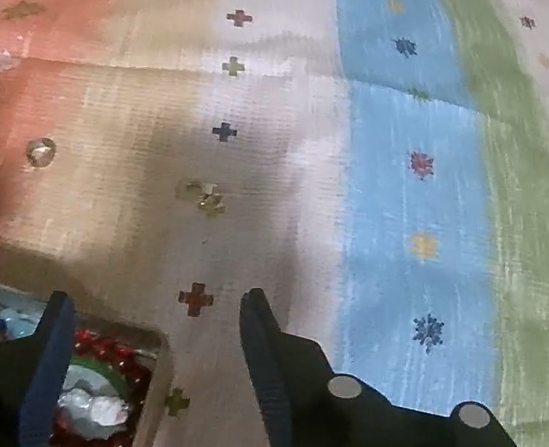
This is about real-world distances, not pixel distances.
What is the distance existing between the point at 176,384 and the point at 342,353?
91 mm

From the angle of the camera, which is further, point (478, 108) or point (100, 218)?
point (478, 108)

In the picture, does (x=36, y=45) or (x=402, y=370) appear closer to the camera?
(x=402, y=370)

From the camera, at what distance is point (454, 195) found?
0.298m

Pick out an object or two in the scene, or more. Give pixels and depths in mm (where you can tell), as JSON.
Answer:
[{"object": "small ring", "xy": [41, 152]}, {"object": "metal tin", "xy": [148, 420]}, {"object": "red bead bracelet", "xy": [115, 359]}, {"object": "striped cloth", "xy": [421, 158], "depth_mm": 304}]

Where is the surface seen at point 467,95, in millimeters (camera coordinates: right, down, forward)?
(167, -101, 339)

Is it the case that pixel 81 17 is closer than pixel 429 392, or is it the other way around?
pixel 429 392

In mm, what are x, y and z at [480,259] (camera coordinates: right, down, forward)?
(142, 25, 283)

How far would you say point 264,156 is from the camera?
0.938 ft

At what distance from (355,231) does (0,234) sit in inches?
8.54

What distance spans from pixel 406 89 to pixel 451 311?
168mm

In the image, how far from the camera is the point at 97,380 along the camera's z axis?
20.7cm

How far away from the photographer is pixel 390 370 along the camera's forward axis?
0.784ft

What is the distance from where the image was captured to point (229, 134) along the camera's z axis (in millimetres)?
290

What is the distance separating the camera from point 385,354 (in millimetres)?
242

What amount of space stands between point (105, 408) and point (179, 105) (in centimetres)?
20.0

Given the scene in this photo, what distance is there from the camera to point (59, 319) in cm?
9.4

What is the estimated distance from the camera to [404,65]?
1.113ft
